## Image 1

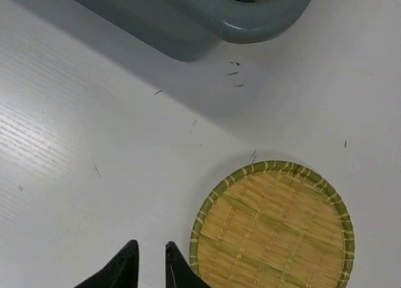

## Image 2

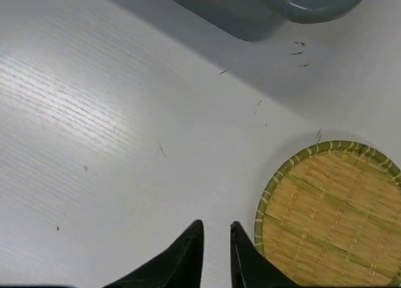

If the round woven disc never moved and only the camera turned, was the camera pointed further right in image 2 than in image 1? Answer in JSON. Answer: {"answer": "no"}
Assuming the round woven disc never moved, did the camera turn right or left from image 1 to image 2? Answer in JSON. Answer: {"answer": "left"}
